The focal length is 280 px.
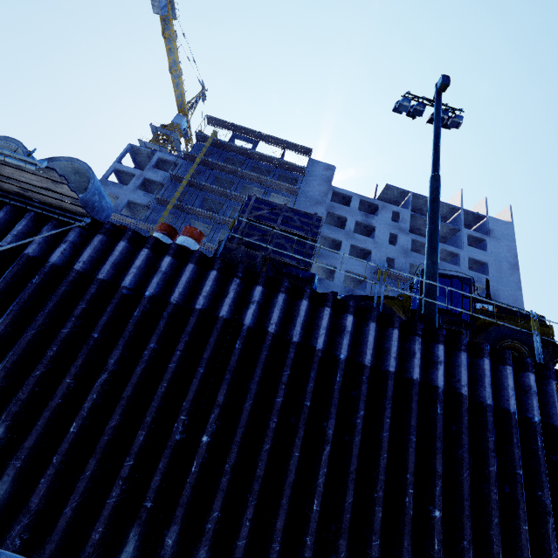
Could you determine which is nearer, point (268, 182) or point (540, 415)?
point (540, 415)

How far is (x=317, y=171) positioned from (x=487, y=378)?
1547 inches

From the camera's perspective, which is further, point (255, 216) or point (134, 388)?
point (255, 216)

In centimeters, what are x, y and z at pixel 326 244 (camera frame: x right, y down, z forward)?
(653, -473, 3867)

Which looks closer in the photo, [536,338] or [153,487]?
[153,487]

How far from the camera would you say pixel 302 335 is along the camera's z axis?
18.4 feet

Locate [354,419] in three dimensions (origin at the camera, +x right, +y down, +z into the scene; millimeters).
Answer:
(1369, 2531, 5038)

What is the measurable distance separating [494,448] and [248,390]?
4.68 metres

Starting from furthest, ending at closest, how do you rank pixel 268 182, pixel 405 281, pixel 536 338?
pixel 268 182, pixel 405 281, pixel 536 338

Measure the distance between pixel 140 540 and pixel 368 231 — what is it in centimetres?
4024

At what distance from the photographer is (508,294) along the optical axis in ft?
118

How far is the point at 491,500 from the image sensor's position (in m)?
4.77

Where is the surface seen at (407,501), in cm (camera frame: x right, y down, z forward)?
(211, 366, 459)

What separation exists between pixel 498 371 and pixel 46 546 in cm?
823

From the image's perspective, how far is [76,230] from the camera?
582cm

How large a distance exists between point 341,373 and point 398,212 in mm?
39422

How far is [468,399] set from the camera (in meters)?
5.52

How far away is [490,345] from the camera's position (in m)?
8.64

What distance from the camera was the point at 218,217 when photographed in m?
33.0

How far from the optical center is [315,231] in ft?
25.4

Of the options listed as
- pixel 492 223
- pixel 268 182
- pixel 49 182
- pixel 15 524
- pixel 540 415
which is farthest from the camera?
pixel 492 223

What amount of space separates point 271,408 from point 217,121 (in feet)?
146

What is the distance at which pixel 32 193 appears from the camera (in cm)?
547
